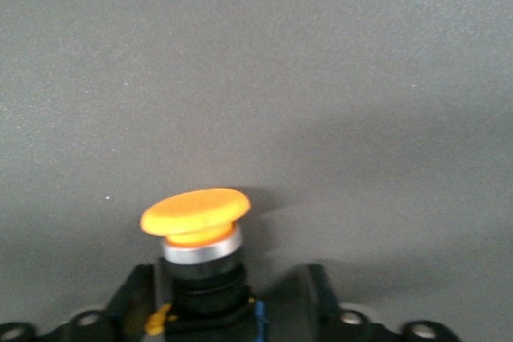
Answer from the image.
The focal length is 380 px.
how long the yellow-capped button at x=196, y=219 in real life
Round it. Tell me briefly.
close to 4 cm

